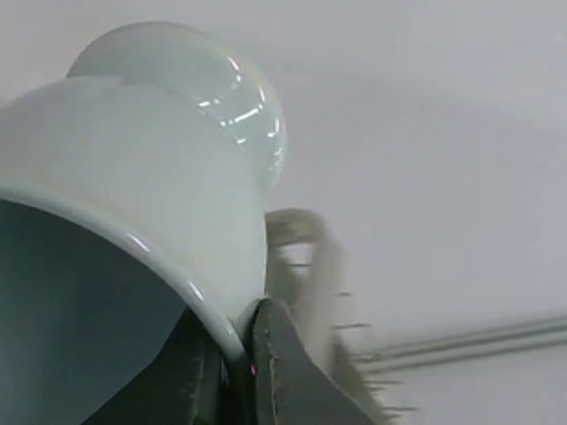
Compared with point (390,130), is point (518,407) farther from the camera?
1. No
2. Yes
2
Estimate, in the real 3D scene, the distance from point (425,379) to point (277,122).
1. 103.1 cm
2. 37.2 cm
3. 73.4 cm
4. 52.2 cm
1
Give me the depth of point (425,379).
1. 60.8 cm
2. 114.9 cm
2
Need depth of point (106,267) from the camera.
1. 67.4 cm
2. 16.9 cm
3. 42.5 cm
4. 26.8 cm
2
